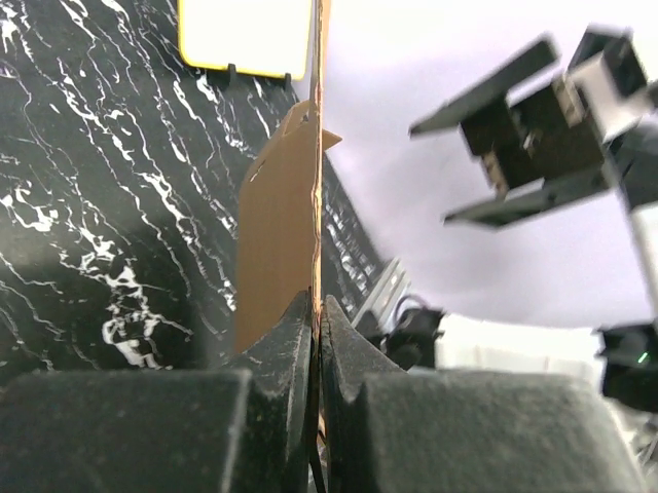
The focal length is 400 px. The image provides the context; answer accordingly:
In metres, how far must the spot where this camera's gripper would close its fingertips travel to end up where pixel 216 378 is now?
0.117

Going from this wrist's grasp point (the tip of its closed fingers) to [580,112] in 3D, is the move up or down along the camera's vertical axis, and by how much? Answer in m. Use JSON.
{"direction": "up", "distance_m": 0.126}

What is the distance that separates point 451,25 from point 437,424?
76.4 centimetres

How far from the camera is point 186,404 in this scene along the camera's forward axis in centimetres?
3.2

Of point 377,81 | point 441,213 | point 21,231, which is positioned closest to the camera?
point 21,231

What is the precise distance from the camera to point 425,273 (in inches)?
34.16

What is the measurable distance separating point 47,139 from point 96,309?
0.162m

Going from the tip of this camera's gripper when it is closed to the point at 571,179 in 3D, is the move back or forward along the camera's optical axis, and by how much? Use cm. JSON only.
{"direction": "forward", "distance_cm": 16.1}

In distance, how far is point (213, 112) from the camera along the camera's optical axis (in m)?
0.552

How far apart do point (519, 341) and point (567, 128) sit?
29.0cm

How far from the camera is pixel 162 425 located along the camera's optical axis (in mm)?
30

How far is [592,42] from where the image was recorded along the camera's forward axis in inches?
13.57

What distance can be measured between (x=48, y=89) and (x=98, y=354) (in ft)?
0.828

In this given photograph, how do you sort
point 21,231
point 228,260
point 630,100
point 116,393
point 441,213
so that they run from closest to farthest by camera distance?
point 116,393 < point 630,100 < point 21,231 < point 228,260 < point 441,213

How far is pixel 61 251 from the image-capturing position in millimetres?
342

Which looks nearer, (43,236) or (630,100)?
(630,100)

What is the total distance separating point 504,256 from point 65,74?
74.8cm

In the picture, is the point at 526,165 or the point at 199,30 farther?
the point at 199,30

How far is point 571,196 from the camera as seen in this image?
311mm

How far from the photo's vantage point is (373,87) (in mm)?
745

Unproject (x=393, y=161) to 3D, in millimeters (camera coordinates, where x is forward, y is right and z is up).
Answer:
(791, 140, 172)

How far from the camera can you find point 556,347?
0.487 metres

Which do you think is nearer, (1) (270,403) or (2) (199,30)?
(1) (270,403)

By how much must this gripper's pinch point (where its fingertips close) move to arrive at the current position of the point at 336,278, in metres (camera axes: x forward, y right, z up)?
(0.526, 0.027, -0.031)

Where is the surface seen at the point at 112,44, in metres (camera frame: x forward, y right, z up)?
(0.451, -0.237, 0.232)

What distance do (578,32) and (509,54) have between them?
0.095 m

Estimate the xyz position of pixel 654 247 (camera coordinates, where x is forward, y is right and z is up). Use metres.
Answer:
(0.391, 0.327, 0.002)
